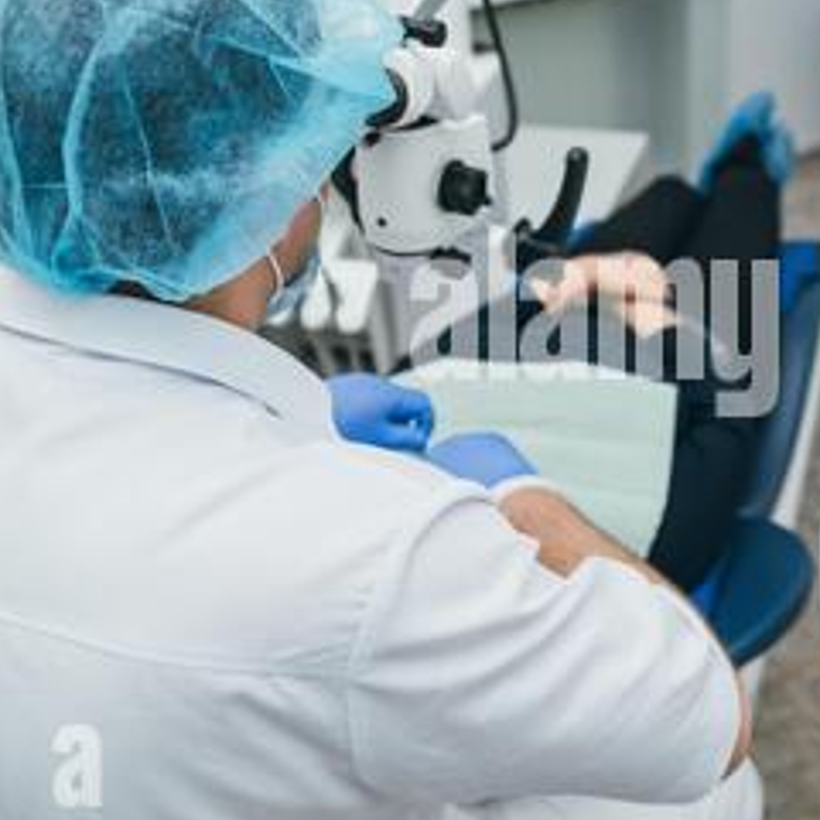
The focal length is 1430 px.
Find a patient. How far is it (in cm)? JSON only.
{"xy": [667, 326], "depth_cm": 182.8}
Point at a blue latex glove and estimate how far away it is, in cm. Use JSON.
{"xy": [483, 459], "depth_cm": 125.9}
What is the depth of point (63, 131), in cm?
95.3
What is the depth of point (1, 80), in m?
0.944
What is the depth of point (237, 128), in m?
0.986
